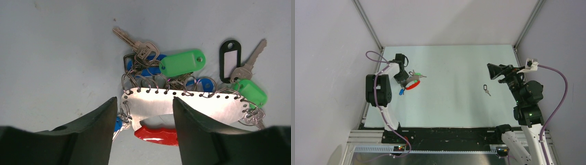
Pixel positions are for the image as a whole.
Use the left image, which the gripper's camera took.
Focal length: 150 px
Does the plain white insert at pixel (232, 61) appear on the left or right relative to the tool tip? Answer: right
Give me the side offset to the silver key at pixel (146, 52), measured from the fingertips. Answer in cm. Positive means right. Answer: 0.1
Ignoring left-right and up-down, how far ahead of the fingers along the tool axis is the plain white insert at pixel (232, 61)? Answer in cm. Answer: 3.8
